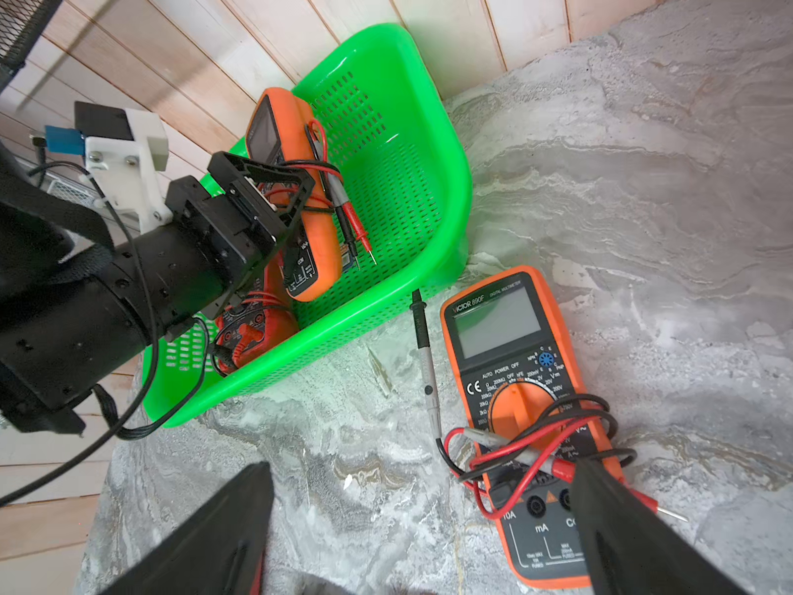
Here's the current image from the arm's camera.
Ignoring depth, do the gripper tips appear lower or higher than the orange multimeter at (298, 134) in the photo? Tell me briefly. The gripper tips are lower in the photo.
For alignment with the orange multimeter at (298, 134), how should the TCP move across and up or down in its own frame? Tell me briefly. 11.3 centimetres to the left and 7.4 centimetres up.
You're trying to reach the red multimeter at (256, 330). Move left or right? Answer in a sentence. It's left for the red multimeter at (256, 330).
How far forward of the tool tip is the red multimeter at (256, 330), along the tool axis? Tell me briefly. 20.4 centimetres more.
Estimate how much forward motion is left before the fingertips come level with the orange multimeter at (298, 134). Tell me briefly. 25.6 centimetres from the fingertips.
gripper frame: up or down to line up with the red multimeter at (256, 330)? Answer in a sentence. The gripper should go down.
